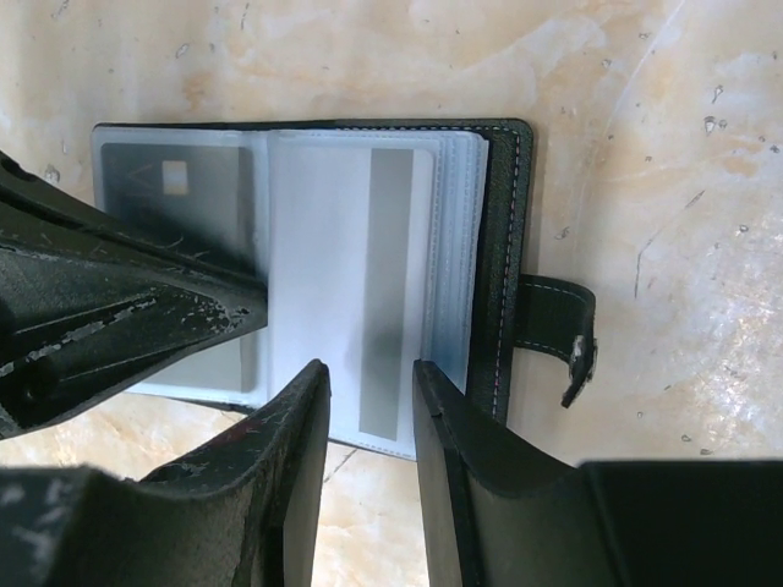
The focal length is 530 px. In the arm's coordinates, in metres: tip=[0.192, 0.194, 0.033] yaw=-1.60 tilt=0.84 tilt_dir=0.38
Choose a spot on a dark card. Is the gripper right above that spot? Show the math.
Dark card: pixel (180, 184)
Where the gripper would land: (387, 362)
Error right in the picture ~ -0.074 m
Error up in the picture ~ 0.055 m
Picture right, in the arm's axes = (cos(yaw), sin(yaw)) = (cos(-1.60), sin(-1.60)) = (-0.029, -1.000)
Picture up, in the arm's axes = (-sin(yaw), cos(yaw)) = (1.000, -0.029)
Move = error right * picture right + error up * picture up = -0.074 * (-0.029, -1.000) + 0.055 * (1.000, -0.029) = (0.057, 0.072) m
Target = tip + move = (0.192, 0.194) + (0.057, 0.072) = (0.249, 0.266) m
Length of the move = sqrt(0.057**2 + 0.072**2) = 0.092 m
Lined up (within 0.02 m)? 0.092 >= 0.02, so no
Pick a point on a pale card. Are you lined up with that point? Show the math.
Pale card: pixel (345, 281)
Where the gripper would land: (387, 362)
Error right in the picture ~ -0.013 m
Error up in the picture ~ 0.024 m
Picture right, in the arm's axes = (cos(yaw), sin(yaw)) = (cos(-1.60), sin(-1.60)) = (-0.029, -1.000)
Picture up, in the arm's axes = (-sin(yaw), cos(yaw)) = (1.000, -0.029)
Move = error right * picture right + error up * picture up = -0.013 * (-0.029, -1.000) + 0.024 * (1.000, -0.029) = (0.024, 0.012) m
Target = tip + move = (0.192, 0.194) + (0.024, 0.012) = (0.216, 0.206) m
Length of the move = sqrt(0.024**2 + 0.012**2) = 0.027 m
Lined up (within 0.02 m)? 0.027 >= 0.02, so no
